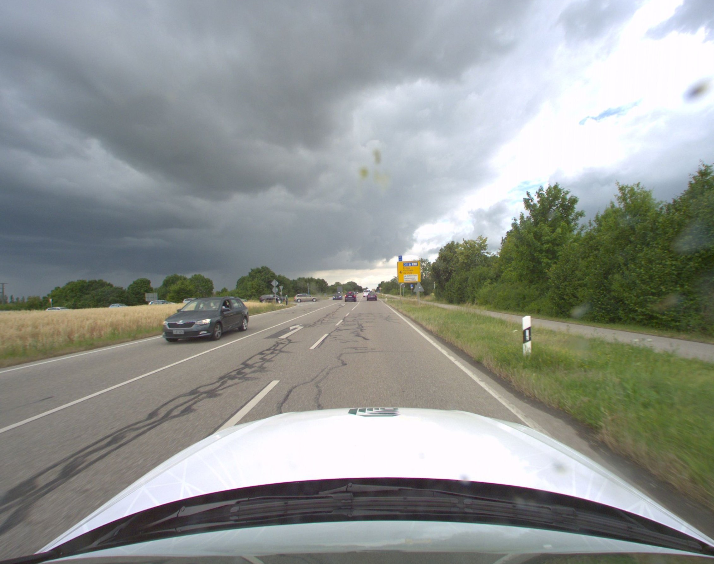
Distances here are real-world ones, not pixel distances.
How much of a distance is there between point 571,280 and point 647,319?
14.5 feet

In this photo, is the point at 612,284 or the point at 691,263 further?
the point at 612,284

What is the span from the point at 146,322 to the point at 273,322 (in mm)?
5717

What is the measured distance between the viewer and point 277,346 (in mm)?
8909

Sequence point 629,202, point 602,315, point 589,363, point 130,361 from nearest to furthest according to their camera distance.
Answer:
point 589,363, point 130,361, point 602,315, point 629,202

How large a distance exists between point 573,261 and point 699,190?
5.03 meters

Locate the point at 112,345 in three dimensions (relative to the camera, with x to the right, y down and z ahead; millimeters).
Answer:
(-8017, 2060, 10328)

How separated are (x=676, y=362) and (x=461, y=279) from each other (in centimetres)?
2842

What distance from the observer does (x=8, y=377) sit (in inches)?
252

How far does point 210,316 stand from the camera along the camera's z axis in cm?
1076

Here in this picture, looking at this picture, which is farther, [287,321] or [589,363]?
[287,321]

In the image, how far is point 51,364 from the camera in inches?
295

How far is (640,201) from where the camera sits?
14.2 m

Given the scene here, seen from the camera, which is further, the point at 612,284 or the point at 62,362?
the point at 612,284

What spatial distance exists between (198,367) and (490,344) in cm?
630

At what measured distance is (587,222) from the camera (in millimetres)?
18301

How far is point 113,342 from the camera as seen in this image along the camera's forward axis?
34.5 feet

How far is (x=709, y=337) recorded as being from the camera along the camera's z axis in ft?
26.5

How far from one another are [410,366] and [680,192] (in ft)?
40.4

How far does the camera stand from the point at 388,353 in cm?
741

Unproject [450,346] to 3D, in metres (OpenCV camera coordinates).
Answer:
(2.51, 1.72, 8.08)

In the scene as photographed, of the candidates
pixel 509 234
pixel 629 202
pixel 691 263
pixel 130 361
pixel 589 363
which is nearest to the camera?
pixel 589 363

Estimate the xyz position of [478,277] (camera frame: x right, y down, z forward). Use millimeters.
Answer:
(11412, -392, 28335)
